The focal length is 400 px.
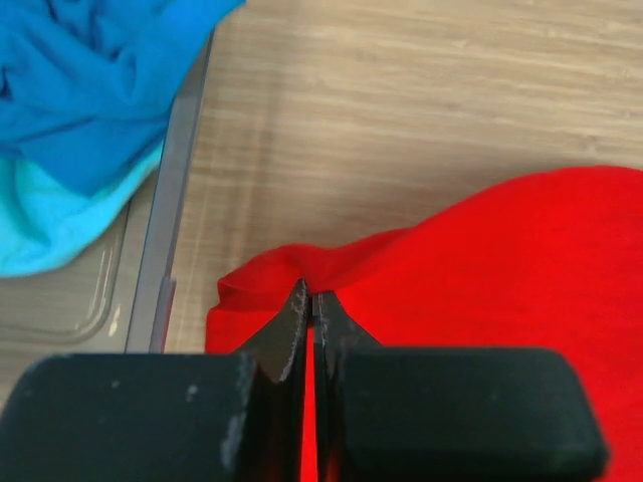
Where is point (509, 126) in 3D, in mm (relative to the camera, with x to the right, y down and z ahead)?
(131, -82, 274)

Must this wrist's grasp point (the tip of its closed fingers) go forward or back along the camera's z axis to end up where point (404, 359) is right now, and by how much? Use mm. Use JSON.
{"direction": "back", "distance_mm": 116}

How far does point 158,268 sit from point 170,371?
14.6 cm

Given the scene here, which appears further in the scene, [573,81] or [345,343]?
[573,81]

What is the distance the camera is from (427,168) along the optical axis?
0.881 ft

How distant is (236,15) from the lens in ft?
0.858

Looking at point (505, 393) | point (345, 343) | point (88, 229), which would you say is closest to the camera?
point (505, 393)

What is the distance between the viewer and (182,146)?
0.563 feet

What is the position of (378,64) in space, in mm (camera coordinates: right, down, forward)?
(38, -122, 268)

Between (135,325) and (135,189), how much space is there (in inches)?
4.12

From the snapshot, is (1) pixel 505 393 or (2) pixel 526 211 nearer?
(1) pixel 505 393

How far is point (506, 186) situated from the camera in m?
0.262

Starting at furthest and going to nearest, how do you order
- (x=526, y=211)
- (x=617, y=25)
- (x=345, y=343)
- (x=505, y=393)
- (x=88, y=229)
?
(x=617, y=25), (x=526, y=211), (x=88, y=229), (x=345, y=343), (x=505, y=393)

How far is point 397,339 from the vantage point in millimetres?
254

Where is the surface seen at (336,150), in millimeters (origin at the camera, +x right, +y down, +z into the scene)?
(9, -62, 264)

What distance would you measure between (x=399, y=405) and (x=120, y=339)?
0.848 feet

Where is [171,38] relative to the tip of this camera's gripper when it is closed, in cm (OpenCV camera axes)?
(-5.6, -9.9, 0.5)

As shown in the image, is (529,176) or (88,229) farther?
(529,176)

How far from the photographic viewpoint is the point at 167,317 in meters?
0.163

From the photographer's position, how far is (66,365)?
3.3 cm

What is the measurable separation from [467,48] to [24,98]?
10.68 inches

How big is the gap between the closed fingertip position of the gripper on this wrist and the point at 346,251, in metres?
0.108

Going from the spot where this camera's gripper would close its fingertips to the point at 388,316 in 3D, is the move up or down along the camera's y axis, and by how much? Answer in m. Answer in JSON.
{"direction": "down", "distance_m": 0.029}

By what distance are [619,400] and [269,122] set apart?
0.305 metres

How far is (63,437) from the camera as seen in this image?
3.0 cm

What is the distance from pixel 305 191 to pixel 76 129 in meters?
0.133

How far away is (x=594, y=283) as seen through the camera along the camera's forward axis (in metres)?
0.267
